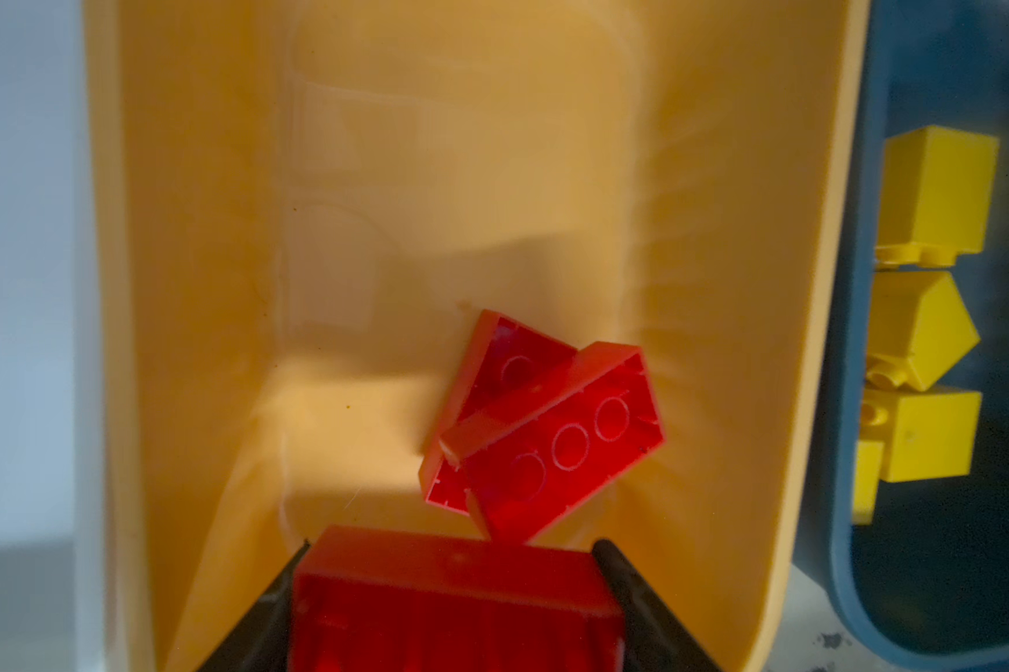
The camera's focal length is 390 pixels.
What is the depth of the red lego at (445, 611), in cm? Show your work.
Physical size: about 5.3 cm
Endpoints: (292, 611), (621, 611)
Size in the image = 621 - 292 = 329 px
Distance = focal length * physical size / size in the image = 390 * 5.3 / 329 = 6.3 cm
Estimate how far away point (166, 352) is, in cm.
8.6
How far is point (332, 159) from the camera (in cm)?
13.3
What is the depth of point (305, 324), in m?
0.138
